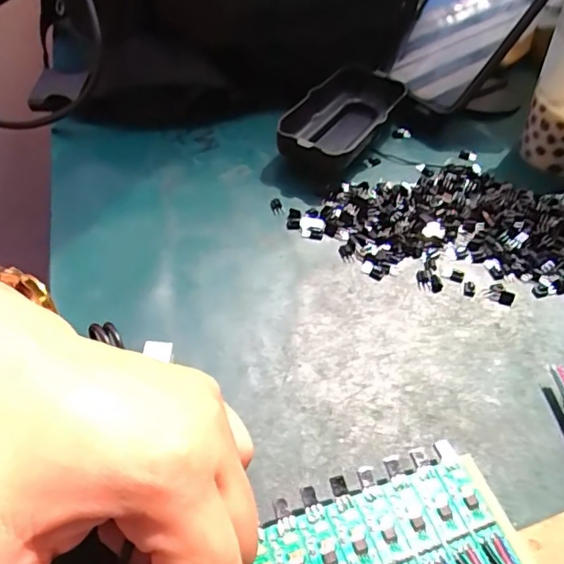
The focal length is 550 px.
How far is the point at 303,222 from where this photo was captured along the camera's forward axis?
317 millimetres

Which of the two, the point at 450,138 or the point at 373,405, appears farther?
the point at 450,138

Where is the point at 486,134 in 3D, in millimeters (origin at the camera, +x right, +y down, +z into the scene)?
(151, -109, 404)

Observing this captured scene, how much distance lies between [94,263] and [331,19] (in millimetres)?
255

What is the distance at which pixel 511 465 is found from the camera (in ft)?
0.752

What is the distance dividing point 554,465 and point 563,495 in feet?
0.042

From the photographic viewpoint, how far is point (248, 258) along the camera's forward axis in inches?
11.71

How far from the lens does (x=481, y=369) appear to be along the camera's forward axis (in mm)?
260

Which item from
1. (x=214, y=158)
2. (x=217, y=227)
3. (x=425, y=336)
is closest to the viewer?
(x=425, y=336)

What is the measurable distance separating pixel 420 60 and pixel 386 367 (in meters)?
1.278

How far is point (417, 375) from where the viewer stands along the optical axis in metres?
0.256

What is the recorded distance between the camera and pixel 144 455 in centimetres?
14.3

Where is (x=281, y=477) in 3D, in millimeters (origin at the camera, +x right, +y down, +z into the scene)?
(0, 78, 219)

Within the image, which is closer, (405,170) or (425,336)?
(425,336)

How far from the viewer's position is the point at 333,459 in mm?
225

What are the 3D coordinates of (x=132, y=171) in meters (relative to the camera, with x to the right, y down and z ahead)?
(-0.095, -0.070, 0.347)

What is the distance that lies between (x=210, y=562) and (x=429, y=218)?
9.16 inches

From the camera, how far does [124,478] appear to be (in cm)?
14.1

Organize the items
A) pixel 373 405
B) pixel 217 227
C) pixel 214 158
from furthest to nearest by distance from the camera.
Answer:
pixel 214 158
pixel 217 227
pixel 373 405

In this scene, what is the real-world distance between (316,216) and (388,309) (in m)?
0.077

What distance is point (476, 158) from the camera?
379 millimetres

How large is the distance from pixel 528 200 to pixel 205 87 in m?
0.230

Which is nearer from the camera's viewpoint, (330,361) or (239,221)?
(330,361)
